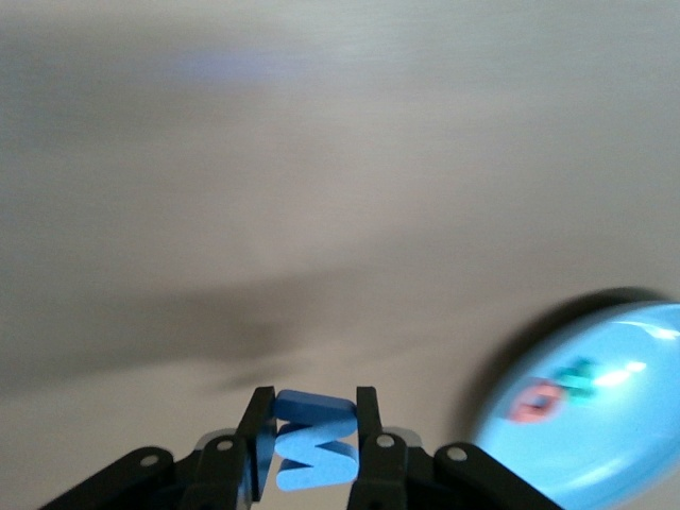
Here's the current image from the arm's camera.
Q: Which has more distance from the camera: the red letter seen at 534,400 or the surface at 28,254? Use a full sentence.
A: Measured from the camera, the farther of the surface at 28,254 and the red letter seen at 534,400 is the red letter seen at 534,400.
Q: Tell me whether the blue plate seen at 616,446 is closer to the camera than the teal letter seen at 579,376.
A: no
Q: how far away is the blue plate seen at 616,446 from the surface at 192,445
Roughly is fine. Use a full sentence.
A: In the real scene, the surface at 192,445 and the blue plate seen at 616,446 are separated by 32 centimeters, point to point.
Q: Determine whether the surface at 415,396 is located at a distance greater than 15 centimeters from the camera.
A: yes
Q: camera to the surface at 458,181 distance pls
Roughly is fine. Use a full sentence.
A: Looking through the camera, the surface at 458,181 is about 20 centimeters away.
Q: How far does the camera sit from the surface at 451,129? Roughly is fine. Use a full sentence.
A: The camera is separated from the surface at 451,129 by 18 centimeters.
